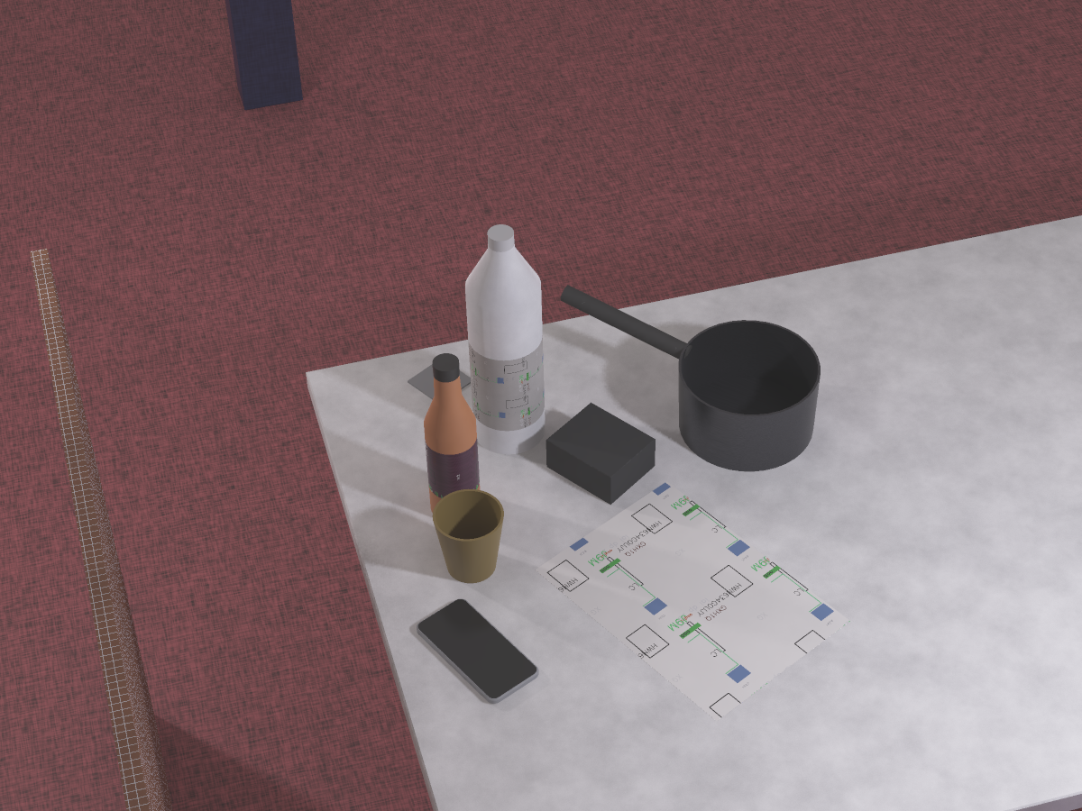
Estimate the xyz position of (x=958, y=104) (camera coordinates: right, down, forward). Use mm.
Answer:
(795, -572, 4176)

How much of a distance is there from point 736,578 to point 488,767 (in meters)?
0.382

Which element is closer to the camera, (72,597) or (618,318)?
(618,318)

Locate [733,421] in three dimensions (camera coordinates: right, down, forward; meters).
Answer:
(0.226, 0.019, 2.580)

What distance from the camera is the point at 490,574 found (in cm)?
252.0

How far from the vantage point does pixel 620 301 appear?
12.429 ft

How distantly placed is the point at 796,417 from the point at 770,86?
1.757m

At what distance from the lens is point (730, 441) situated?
2.604 metres

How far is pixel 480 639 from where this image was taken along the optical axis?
8.025 feet

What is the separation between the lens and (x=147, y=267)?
388.3cm

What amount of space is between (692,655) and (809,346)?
441mm

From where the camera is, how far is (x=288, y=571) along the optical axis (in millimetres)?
3353

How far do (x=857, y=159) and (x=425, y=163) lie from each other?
0.802 meters

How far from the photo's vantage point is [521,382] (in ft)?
8.494

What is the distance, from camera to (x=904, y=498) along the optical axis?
8.526 ft

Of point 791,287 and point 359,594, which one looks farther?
point 359,594

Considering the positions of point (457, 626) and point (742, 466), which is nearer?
point (457, 626)
